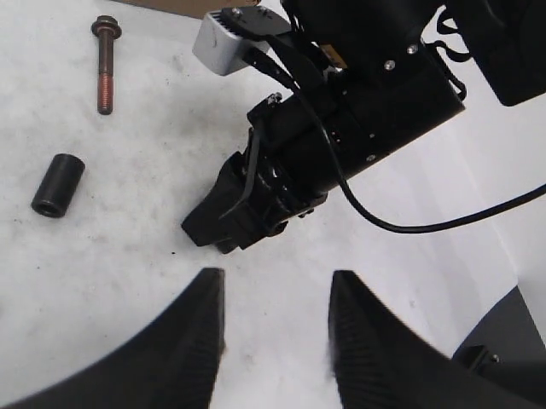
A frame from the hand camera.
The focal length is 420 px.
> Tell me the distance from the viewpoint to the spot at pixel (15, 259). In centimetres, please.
22.0 centimetres.
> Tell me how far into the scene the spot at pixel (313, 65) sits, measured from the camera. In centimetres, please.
20.7 centimetres.
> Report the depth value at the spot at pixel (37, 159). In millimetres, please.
248 millimetres.
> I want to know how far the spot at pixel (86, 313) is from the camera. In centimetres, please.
23.3 centimetres.
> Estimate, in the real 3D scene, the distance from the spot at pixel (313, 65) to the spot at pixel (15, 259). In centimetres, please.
18.2 centimetres.
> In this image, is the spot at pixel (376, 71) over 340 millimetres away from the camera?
No.
